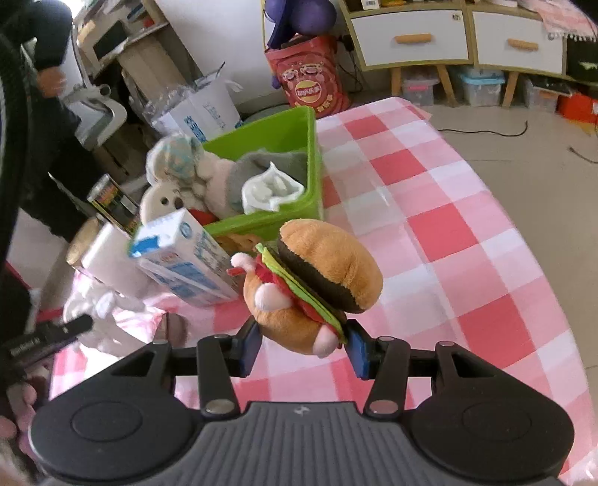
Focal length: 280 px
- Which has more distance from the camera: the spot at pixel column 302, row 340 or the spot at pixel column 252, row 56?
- The spot at pixel column 252, row 56
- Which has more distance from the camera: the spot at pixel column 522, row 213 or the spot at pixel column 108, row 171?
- The spot at pixel column 108, row 171
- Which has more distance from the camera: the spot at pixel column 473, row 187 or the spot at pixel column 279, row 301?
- The spot at pixel column 473, row 187
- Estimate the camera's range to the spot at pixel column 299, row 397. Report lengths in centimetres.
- 20 centimetres
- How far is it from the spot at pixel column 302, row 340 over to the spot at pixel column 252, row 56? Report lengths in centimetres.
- 132 centimetres
